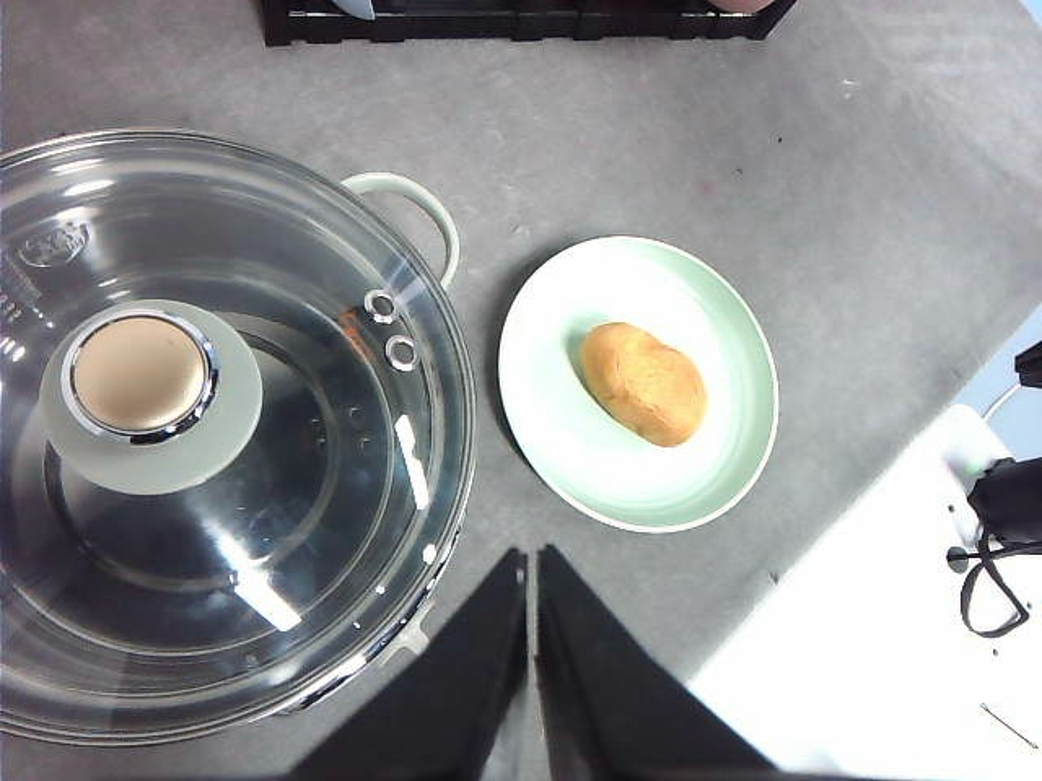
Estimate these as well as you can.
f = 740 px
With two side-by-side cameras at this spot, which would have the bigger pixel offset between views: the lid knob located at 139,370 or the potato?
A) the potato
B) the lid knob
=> B
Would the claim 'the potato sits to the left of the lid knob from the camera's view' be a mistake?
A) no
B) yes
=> B
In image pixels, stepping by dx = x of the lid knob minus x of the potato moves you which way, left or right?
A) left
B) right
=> A
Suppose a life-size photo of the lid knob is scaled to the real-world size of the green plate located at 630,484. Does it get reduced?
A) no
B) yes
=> A
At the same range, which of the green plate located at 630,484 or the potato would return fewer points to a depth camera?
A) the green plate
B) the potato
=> B
